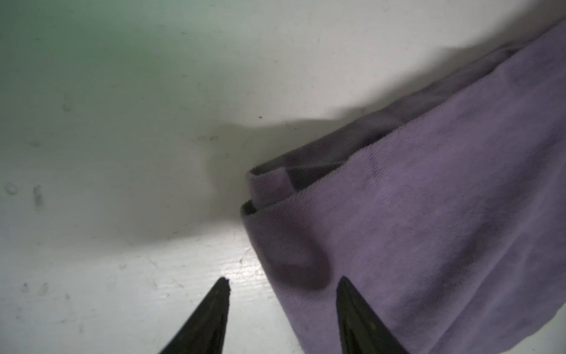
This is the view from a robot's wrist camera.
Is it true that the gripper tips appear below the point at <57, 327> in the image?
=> No.
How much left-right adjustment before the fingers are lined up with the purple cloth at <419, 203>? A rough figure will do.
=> Should be 9 cm to the right.
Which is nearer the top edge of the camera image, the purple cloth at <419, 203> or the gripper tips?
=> The purple cloth at <419, 203> is closer to the top edge than the gripper tips.
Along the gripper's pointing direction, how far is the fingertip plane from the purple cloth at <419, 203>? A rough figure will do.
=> Roughly 5 cm ahead of the tips.
